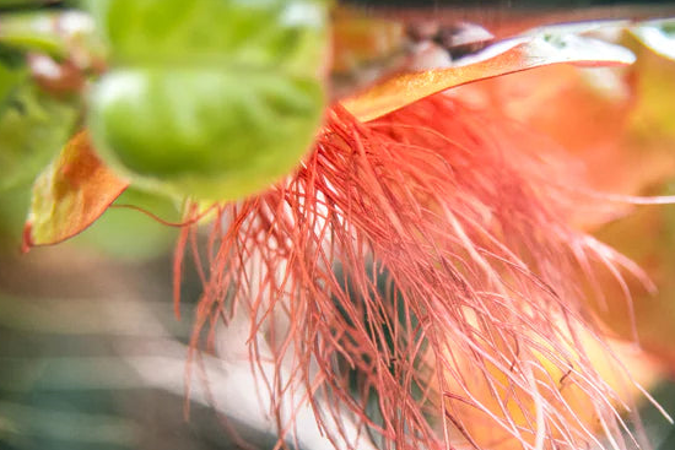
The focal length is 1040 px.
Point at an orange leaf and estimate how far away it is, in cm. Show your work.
Position in the image: (485, 69)
Edges: (343, 103), (625, 49)
Span in the image = sqrt((625 - 343)^2 + (103 - 49)^2) = 287 px
Actual span ≈ 1.8 cm
Distance = focal length * actual span / span in the image = 1040 * 1.8 / 287 = 6.5 cm
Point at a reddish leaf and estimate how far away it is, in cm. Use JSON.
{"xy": [70, 194], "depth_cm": 6.9}
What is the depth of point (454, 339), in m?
0.097
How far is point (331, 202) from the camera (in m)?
0.085
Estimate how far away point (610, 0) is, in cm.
5.5
